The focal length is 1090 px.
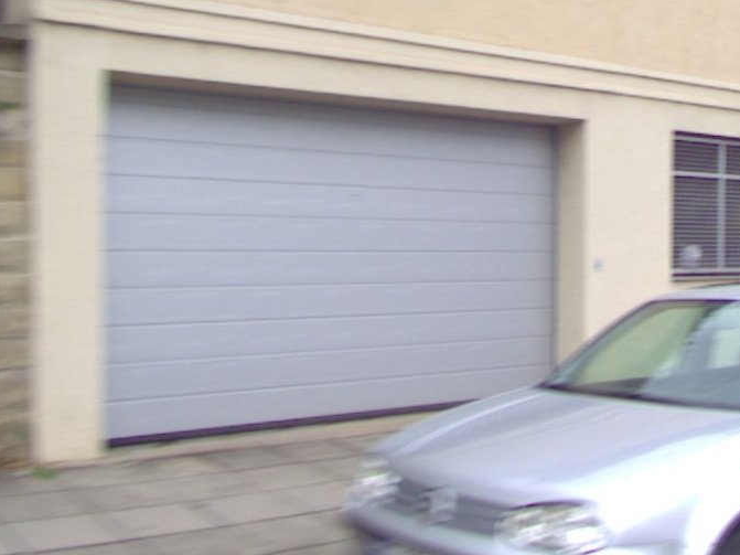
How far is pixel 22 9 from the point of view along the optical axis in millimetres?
7294

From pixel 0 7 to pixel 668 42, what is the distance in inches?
232

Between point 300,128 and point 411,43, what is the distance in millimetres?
1077

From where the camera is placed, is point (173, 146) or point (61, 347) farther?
point (173, 146)

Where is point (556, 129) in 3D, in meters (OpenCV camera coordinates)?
(1.73, -1.31, 9.97)

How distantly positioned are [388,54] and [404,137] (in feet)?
2.71

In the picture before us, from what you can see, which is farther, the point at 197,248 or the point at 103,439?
the point at 197,248

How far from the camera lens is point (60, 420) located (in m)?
7.18

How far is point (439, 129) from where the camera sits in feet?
30.3

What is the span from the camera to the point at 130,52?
7.33 meters

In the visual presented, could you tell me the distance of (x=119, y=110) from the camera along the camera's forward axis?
7731mm

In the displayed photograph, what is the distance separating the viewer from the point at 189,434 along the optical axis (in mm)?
8083

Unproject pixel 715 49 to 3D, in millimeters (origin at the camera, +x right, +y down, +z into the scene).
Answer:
(3437, -2186, 10541)

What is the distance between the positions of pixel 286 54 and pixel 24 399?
9.38 ft

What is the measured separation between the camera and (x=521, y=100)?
30.1ft

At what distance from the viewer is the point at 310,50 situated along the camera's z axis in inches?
317

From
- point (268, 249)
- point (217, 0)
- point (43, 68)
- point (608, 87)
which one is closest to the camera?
point (43, 68)

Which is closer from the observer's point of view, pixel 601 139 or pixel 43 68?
pixel 43 68

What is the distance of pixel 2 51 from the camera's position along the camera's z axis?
7.08 m

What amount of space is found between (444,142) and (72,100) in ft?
10.7

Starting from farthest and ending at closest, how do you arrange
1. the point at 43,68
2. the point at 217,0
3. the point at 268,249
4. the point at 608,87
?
the point at 608,87 → the point at 268,249 → the point at 217,0 → the point at 43,68

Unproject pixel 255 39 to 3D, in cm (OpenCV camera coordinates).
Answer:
(-79, -161, 780)

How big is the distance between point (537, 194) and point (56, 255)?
4468mm
